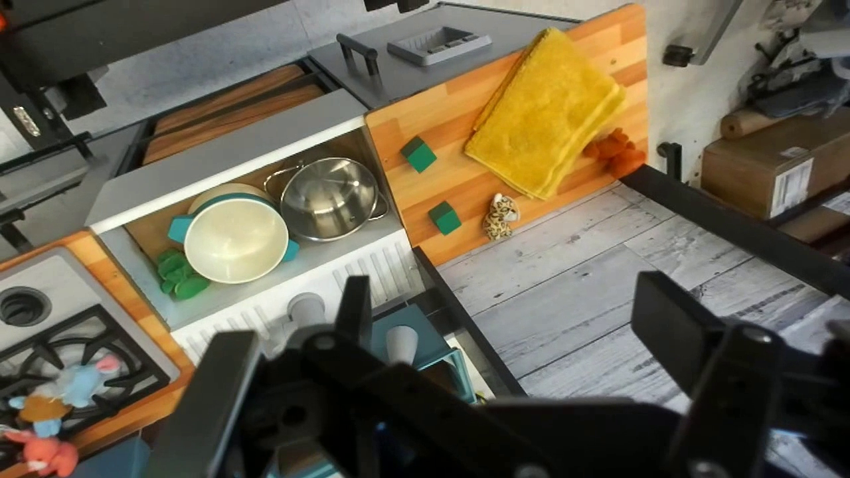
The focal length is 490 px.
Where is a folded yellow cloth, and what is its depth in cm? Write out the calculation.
Position in the image: (547, 112)
Endpoints: (494, 174), (590, 60)
Size in pixels = √((590 - 494)² + (174 - 60)²) = 149 px
True size ≈ 18.1 cm
Distance = focal length · true size / size in pixels = 490 · 18.1 / 149 = 59.5 cm
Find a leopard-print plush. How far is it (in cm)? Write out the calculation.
Position in the image: (498, 223)
Endpoints: (492, 240), (510, 197)
Size in pixels = √((510 - 492)² + (240 - 197)²) = 47 px
True size ≈ 6.4 cm
Distance = focal length · true size / size in pixels = 490 · 6.4 / 47 = 66.7 cm
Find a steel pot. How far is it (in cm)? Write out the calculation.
Position in the image: (329, 198)
Endpoints: (285, 221), (373, 176)
Size in pixels = √((373 - 285)² + (221 - 176)²) = 99 px
True size ≈ 12.8 cm
Distance = focal length · true size / size in pixels = 490 · 12.8 / 99 = 63.4 cm
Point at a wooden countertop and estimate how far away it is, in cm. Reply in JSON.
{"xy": [399, 182], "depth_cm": 61.2}
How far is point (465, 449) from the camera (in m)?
0.075
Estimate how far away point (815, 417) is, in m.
0.105
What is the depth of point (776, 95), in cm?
134.0
